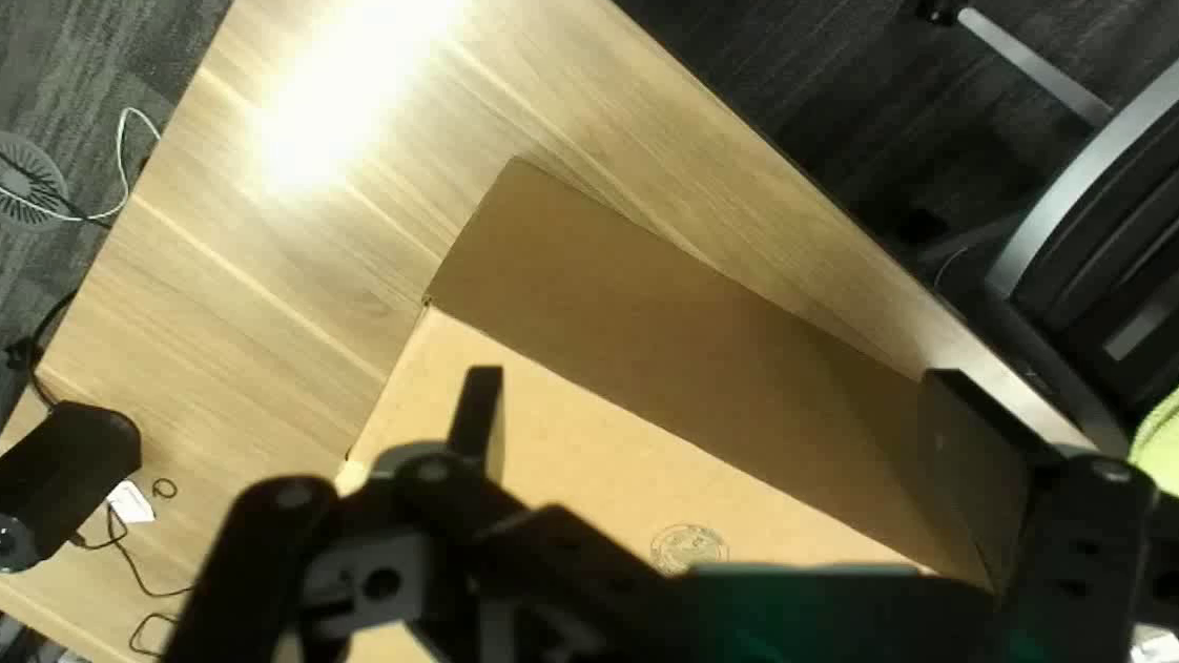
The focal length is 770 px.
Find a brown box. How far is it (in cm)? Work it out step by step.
Position in the image: (711, 428)
Edges: (419, 319), (978, 584)
Size in the image = sqrt((978 - 419)**2 + (584 - 319)**2) = 619 px
Physical size ~ 39.1 cm
Depth = focal length * physical size / size in the image = 770 * 39.1 / 619 = 48.6 cm
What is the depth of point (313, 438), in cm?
88.0
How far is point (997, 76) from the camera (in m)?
1.257
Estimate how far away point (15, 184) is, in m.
1.703
